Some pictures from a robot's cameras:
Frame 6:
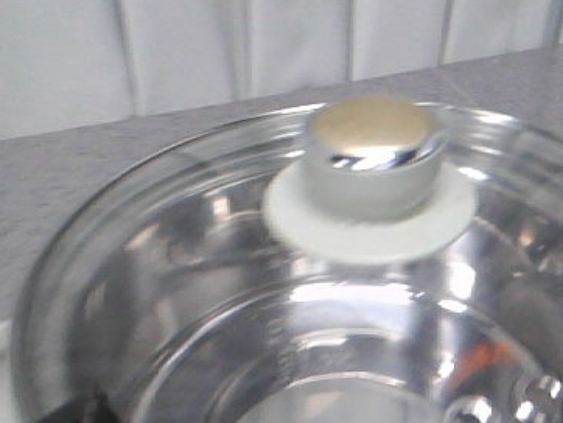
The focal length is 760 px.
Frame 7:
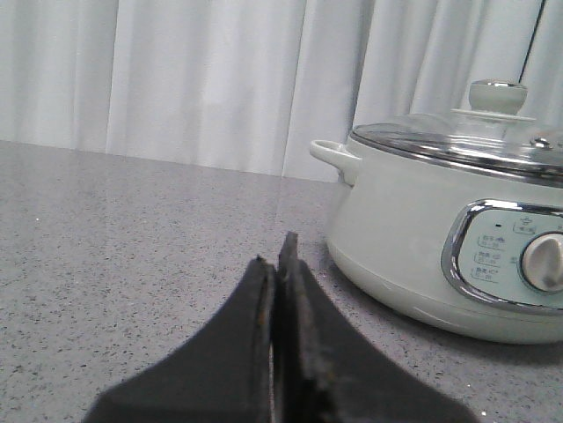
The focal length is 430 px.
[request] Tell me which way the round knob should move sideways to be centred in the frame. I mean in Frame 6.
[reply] Left.
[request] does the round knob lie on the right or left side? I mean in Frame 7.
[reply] Right.
